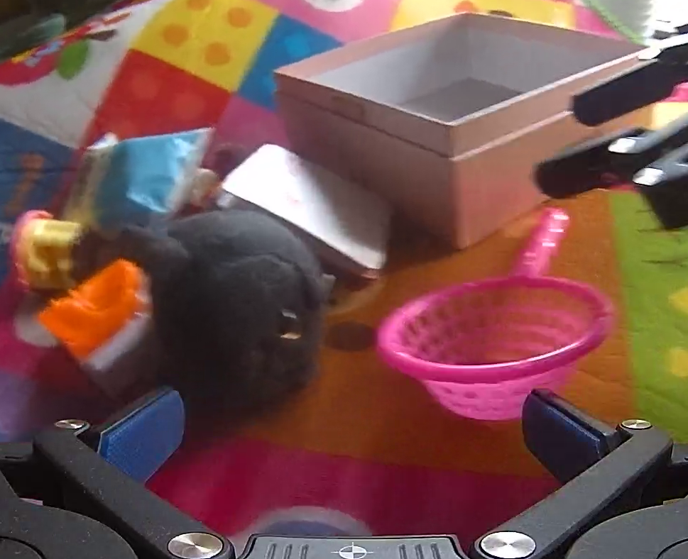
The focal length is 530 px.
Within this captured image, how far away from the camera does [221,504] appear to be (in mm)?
178

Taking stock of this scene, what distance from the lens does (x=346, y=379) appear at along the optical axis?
216mm

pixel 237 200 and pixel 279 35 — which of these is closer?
pixel 237 200

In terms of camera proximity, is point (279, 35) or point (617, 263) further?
point (279, 35)

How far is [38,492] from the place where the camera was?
8.3cm

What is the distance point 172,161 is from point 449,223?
18.1 cm

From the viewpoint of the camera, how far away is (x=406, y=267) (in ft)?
0.874

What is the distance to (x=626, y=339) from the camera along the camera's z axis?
200mm

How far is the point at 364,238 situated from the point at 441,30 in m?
0.270

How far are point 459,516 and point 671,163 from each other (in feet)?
0.418

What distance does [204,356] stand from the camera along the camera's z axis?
0.180 m

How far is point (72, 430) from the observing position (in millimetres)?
92

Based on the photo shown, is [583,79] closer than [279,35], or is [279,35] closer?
[583,79]

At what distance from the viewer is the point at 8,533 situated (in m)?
0.054

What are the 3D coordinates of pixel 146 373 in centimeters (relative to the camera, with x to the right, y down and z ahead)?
(-9.4, 4.5, 23.8)

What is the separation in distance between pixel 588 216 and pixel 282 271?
0.600 feet

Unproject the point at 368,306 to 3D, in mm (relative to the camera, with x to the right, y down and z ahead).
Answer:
(11, 13, 249)
